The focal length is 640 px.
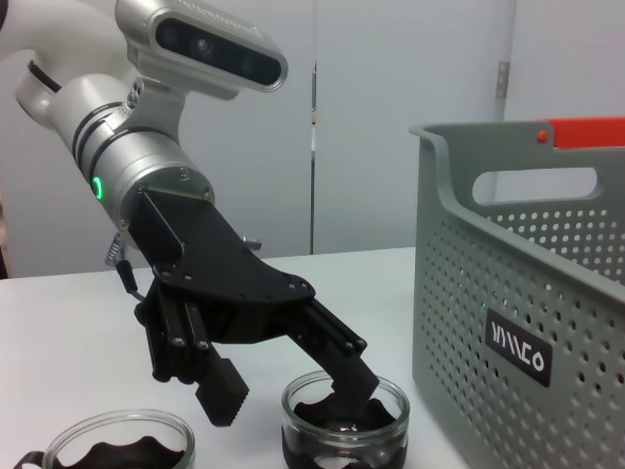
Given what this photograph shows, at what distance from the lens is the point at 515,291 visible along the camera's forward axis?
32.7 cm

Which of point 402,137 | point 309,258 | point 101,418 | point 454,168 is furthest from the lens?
point 402,137

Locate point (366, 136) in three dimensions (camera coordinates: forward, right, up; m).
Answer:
(0.846, 0.071, 0.129)

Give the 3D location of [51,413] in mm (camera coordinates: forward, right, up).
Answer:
(449, -181, -124)

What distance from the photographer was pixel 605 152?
1.673 feet

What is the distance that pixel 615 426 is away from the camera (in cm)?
26.8

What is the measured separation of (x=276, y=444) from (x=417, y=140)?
530 millimetres

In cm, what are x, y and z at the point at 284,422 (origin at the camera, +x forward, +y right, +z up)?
(37.6, -1.6, -11.0)

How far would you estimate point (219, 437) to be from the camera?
0.422 m

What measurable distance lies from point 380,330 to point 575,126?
23.4cm

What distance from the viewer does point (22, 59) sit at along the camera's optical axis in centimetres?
73.9

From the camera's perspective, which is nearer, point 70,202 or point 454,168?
point 454,168

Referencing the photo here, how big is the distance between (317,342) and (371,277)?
0.352 meters

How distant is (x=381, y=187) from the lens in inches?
34.33

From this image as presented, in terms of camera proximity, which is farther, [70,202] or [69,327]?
[70,202]

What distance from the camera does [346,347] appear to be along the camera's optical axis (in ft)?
1.146

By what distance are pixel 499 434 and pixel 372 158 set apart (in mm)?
550

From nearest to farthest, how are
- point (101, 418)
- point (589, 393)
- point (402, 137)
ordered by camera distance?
point (589, 393) < point (101, 418) < point (402, 137)

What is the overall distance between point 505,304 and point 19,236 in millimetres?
662

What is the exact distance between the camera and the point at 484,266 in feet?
1.165

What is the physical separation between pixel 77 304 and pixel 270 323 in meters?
0.344

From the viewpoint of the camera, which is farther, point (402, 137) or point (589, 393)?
point (402, 137)

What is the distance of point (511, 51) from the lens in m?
0.776
